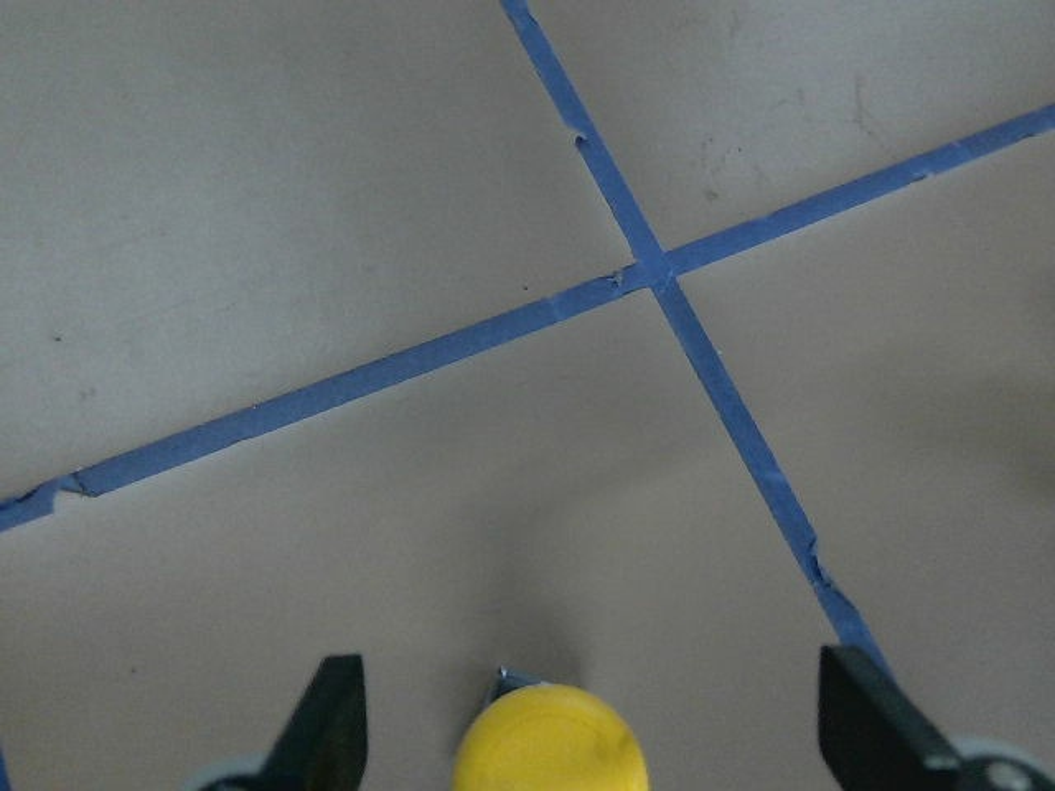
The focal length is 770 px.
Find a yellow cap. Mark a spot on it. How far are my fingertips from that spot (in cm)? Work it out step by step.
Where the fingertips would meet: pixel (587, 671), depth ≈ 16.0 cm
Yellow cap: pixel (551, 737), depth ≈ 14.9 cm
Ahead = object depth - fingertip depth = 14.9 - 16.0 = -1.1 cm
Right of the fingertips ≈ -0.8 cm
Down from the fingertips ≈ 0.9 cm
Distance = √(ahead² + right² + down²) = √((-1.1)² + (-0.8)² + 0.9²) = 1.6 cm
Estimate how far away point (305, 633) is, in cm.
22.4
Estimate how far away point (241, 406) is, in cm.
24.4
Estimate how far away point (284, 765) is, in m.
0.111
